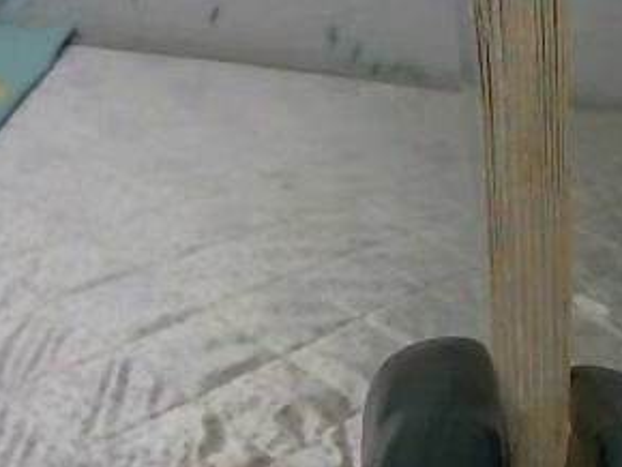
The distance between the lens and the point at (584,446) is 0.072m.
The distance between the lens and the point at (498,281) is 0.083m.
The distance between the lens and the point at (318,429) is 0.663m.
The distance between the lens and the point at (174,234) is 0.916m.
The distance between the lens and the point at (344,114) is 1.268m.
